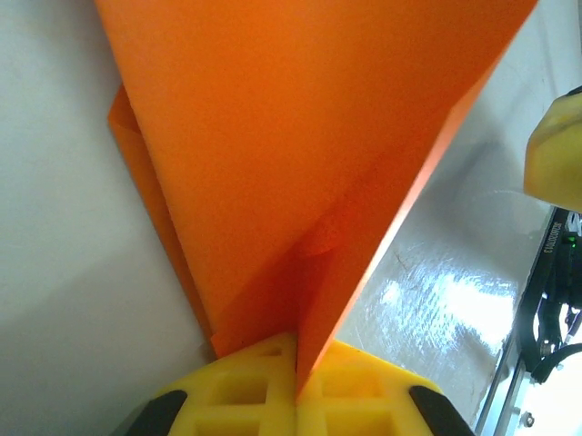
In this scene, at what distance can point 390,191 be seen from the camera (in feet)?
0.198

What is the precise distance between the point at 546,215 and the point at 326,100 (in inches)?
12.34

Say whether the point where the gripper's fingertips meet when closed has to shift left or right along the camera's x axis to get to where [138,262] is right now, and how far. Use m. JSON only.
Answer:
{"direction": "left", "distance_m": 0.032}

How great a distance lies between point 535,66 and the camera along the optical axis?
0.885ft

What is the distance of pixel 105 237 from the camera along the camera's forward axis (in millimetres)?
67

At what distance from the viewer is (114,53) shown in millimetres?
64

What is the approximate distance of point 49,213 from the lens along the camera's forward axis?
0.061 metres

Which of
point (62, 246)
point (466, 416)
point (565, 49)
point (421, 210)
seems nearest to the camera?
point (62, 246)

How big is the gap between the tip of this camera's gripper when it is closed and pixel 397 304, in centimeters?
6.0

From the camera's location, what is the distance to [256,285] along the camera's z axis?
0.077m

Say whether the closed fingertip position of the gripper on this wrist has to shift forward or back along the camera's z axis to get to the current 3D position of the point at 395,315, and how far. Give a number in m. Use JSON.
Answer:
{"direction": "forward", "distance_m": 0.044}

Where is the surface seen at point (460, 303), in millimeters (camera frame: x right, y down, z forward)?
(85, 44, 180)

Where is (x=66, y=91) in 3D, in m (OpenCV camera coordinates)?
(-0.039, -0.022, 0.062)

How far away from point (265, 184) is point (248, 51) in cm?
2.5

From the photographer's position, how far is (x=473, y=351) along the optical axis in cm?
19.3

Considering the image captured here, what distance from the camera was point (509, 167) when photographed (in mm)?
230

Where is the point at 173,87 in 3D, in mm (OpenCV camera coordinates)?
(-21, -23, 64)

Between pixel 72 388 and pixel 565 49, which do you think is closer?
pixel 72 388

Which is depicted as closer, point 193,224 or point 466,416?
point 193,224

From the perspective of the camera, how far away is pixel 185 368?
0.257ft

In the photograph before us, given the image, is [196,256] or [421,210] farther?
[421,210]

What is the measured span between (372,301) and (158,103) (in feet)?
0.316

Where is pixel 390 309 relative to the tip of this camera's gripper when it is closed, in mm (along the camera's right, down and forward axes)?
(36, 0, 42)

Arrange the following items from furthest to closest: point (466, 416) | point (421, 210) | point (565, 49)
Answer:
point (565, 49) > point (466, 416) > point (421, 210)

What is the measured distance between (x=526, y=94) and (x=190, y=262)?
0.278 m
